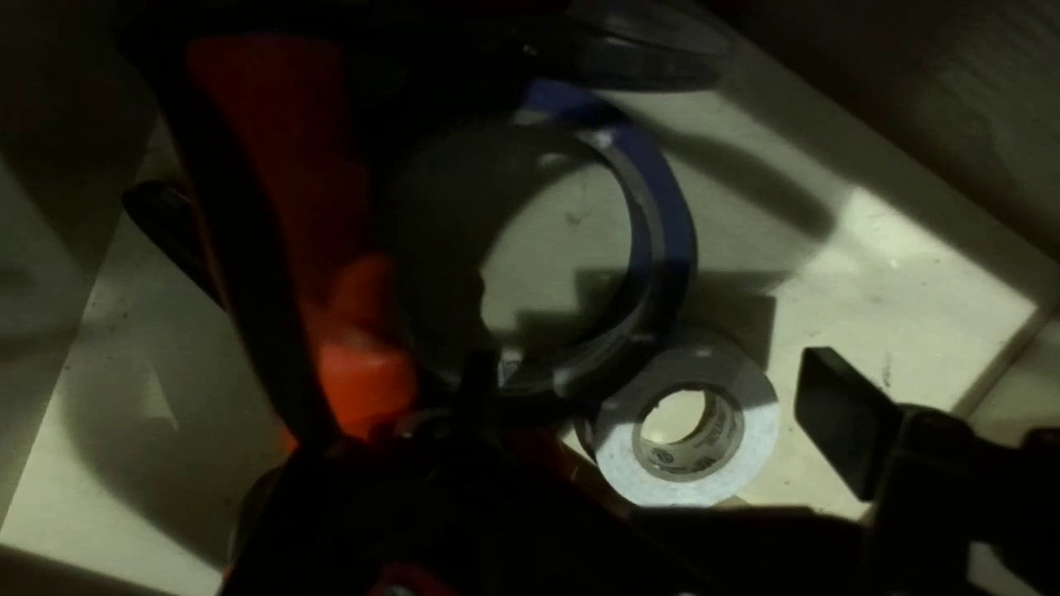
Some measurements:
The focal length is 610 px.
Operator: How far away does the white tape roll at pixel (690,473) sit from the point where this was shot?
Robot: 194 mm
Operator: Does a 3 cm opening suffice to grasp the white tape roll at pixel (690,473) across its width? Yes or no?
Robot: no
